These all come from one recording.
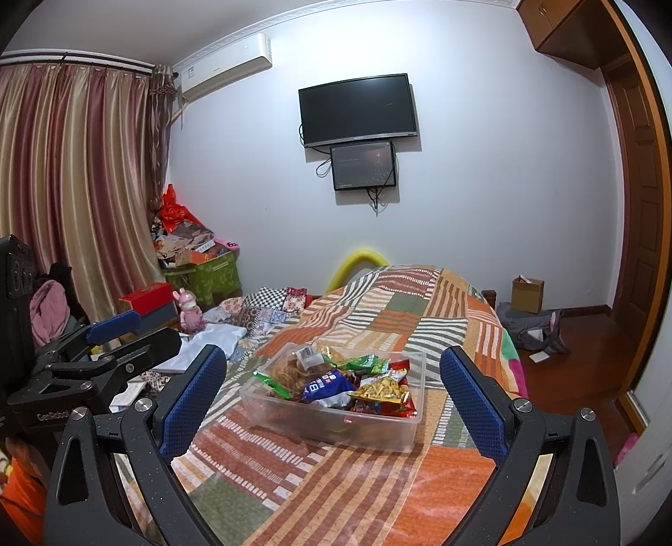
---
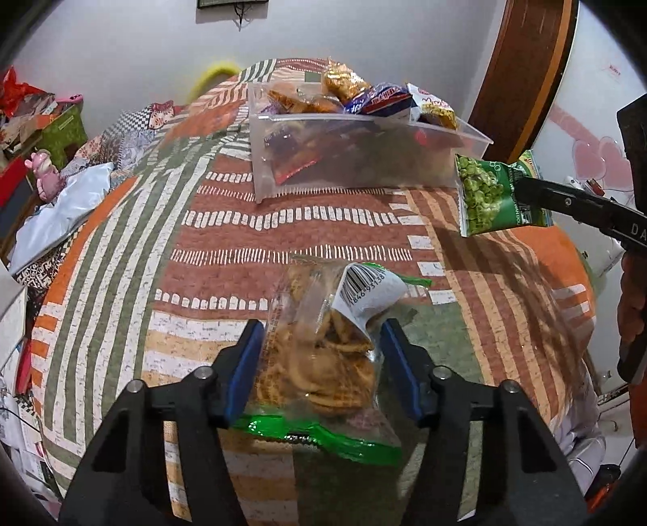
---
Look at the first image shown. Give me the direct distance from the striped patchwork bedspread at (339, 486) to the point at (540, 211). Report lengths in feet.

6 ft

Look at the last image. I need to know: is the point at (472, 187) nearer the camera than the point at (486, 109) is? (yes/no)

yes

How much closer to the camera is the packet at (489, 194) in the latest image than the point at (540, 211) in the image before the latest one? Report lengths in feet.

4 ft

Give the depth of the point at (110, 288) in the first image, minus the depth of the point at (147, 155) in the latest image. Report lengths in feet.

3 ft

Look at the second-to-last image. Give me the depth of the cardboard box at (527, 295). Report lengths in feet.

4 ft

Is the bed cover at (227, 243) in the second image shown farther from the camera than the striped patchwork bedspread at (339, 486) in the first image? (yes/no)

no

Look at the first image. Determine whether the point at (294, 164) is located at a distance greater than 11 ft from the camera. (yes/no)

no

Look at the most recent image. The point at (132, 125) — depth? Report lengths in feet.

2 ft

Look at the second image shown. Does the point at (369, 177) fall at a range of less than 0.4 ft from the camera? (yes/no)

no

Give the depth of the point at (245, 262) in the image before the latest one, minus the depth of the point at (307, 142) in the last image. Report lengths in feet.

6 ft

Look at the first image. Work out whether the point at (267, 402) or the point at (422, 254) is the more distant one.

the point at (422, 254)

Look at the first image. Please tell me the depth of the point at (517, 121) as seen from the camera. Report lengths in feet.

4 ft

